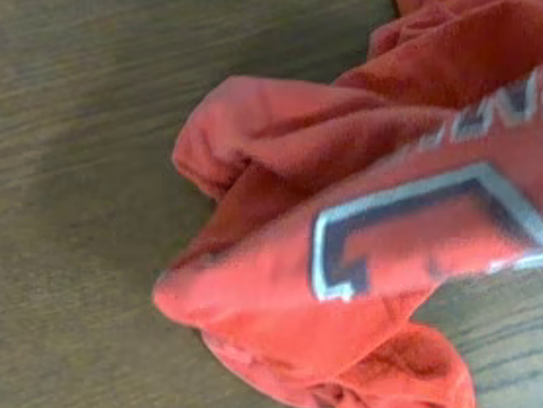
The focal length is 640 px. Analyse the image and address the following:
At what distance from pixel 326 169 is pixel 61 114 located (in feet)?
0.44

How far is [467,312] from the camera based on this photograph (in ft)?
1.01

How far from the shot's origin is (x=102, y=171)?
0.30 metres

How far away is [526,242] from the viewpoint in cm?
17.7

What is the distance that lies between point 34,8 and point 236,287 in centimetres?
18.3

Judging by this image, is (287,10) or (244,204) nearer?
(244,204)

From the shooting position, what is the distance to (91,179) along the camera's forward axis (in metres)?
0.30

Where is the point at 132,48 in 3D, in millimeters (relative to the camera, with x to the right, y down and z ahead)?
(-68, -75, 312)

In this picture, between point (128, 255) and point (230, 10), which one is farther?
point (230, 10)

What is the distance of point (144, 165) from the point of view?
30.1cm

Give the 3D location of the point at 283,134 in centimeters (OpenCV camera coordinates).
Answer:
(0.4, -2.7, 25.6)

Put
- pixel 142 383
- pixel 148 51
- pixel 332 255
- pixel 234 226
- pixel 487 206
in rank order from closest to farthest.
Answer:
pixel 487 206 → pixel 332 255 → pixel 234 226 → pixel 142 383 → pixel 148 51

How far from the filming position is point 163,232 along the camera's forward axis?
29.6cm

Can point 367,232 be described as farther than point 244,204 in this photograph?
No

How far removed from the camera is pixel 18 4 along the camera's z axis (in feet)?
1.01

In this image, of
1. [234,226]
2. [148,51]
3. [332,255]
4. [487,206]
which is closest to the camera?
[487,206]

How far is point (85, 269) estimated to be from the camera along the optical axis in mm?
287

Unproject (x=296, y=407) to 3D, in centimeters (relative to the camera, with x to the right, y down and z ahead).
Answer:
(1.1, 9.3, 28.7)

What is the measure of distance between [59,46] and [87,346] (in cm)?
14.4

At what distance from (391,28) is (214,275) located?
0.536 ft

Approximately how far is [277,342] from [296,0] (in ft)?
0.57

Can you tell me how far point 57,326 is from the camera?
11.04 inches

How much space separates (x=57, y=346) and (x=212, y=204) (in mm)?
96
